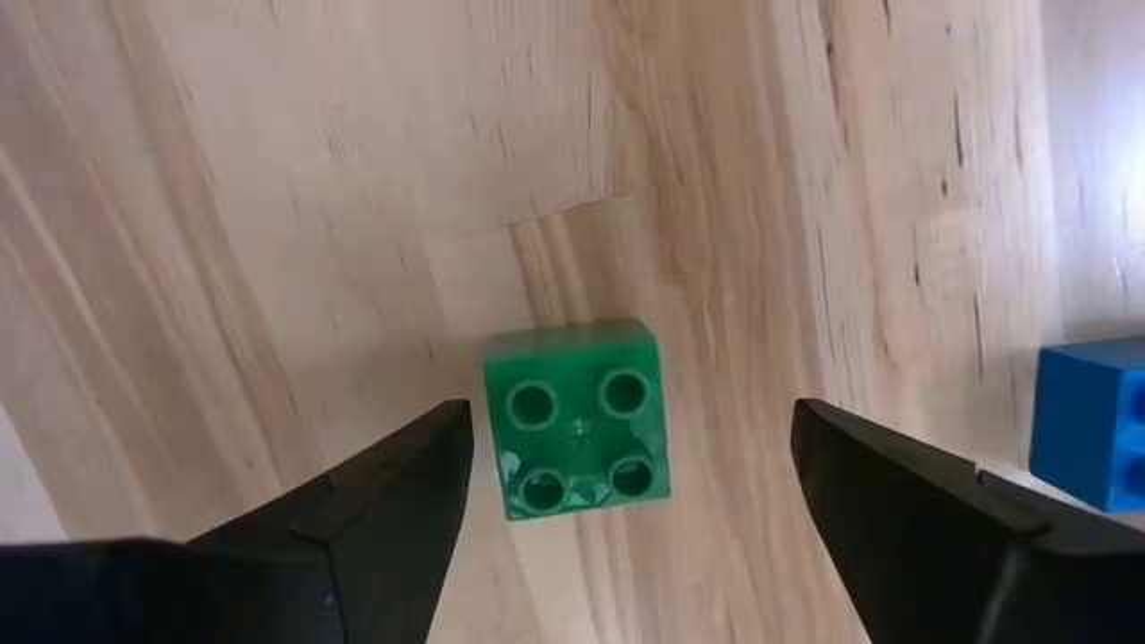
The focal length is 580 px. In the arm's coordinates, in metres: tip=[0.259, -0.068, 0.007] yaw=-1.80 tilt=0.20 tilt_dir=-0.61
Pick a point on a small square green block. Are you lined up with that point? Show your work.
Small square green block: pixel (576, 421)
Spot straight below the gripper: (640, 418)
Error right in the picture ≈ -0.011 m
Error up in the picture ≈ -0.001 m
Picture right, in the arm's axes = (cos(yaw), sin(yaw)) = (cos(-1.80), sin(-1.80)) = (-0.227, -0.974)
Picture up, in the arm's axes = (-sin(yaw), cos(yaw)) = (0.974, -0.227)
Move = error right × picture right + error up × picture up = -0.011 × (-0.227, -0.974) + (-0.001) × (0.974, -0.227) = (0.002, 0.011) m
Goal = tip + move = (0.259, -0.068) + (0.002, 0.011) = (0.261, -0.057) m
Distance to move = √(0.002² + 0.011²) = 0.011 m
Lined up (within 0.02 m)? 0.011 < 0.02, so yes
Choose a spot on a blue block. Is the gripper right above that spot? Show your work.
Blue block: pixel (1094, 421)
Spot straight below the gripper: (640, 418)
Error right in the picture ≈ 0.102 m
Error up in the picture ≈ -0.006 m
Picture right, in the arm's axes = (cos(yaw), sin(yaw)) = (cos(-1.80), sin(-1.80)) = (-0.227, -0.974)
Picture up, in the arm's axes = (-sin(yaw), cos(yaw)) = (0.974, -0.227)
Move = error right × picture right + error up × picture up = 0.102 × (-0.227, -0.974) + (-0.006) × (0.974, -0.227) = (-0.029, -0.098) m
Goal = tip + move = (0.259, -0.068) + (-0.029, -0.098) = (0.230, -0.166) m
Distance to move = √((-0.029)² + (-0.098)²) = 0.102 m
Lined up (within 0.02 m)? 0.102 ≥ 0.02, so no
